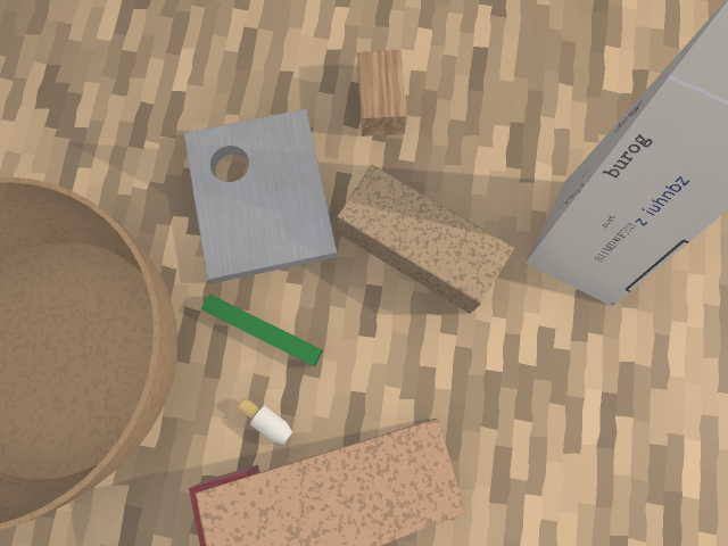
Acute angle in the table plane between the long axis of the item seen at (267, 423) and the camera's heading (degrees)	52°
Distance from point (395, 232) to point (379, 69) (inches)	5 inches
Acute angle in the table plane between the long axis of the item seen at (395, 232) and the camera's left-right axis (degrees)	32°
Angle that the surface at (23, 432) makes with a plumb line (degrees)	90°
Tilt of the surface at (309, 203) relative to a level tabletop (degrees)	0°
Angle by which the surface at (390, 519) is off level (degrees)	19°
